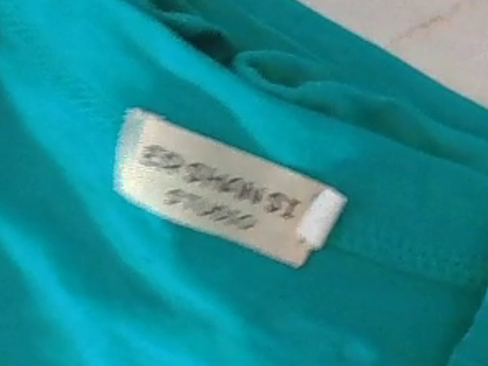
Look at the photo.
Must the t-shirt at x=167, y=361 go left or right to be in the horizontal centre of the picture?
right
Could you work out how the small white label at x=225, y=188 must move to reach the t-shirt at x=167, y=361, in terms of the camera's left/right, up/down and forward/back? Use mm.
left by 14 millimeters, down by 33 millimeters, forward by 14 millimeters
